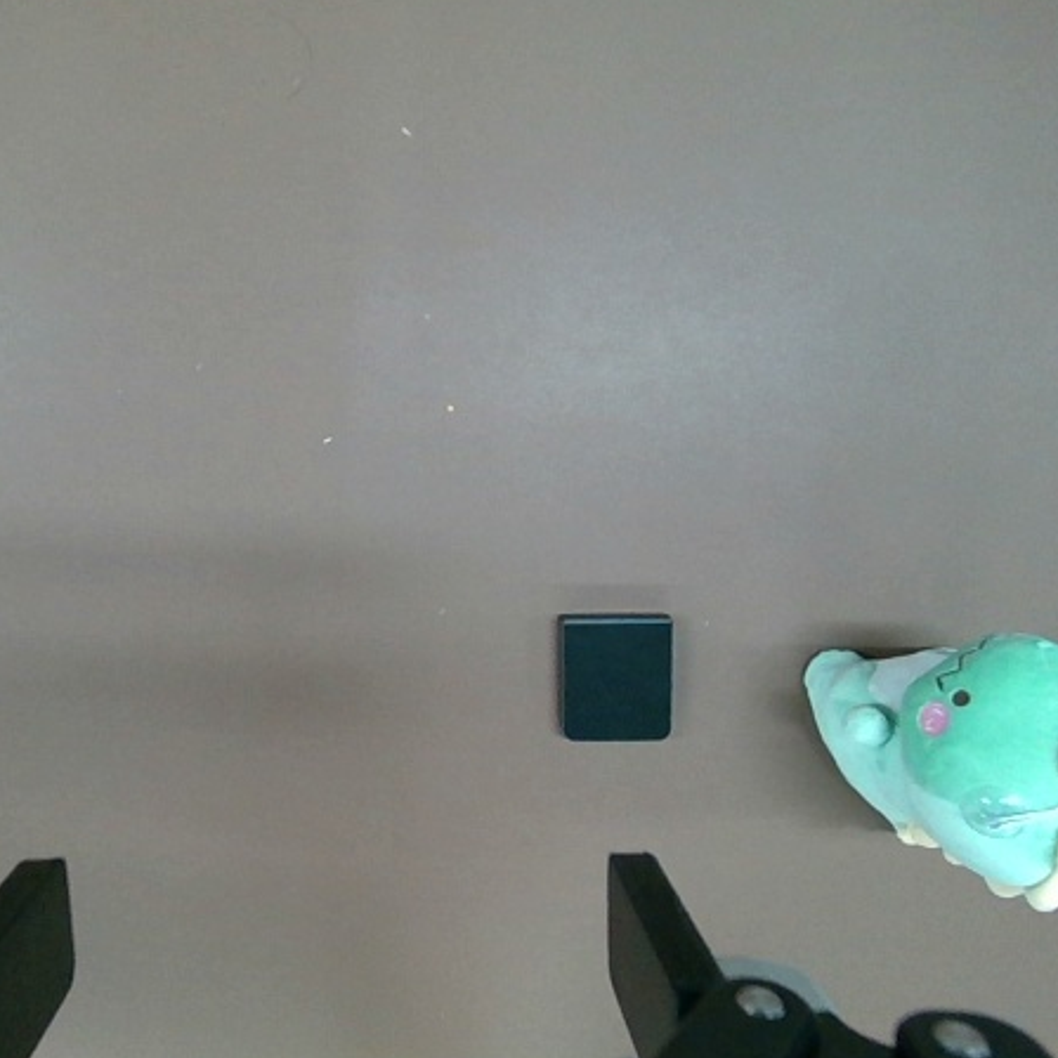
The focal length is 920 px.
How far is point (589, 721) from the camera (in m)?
0.61
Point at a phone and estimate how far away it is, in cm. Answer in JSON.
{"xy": [617, 676], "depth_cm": 60.0}
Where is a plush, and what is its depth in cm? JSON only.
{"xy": [985, 763], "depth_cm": 43.5}
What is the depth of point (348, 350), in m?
0.60
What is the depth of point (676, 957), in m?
0.12
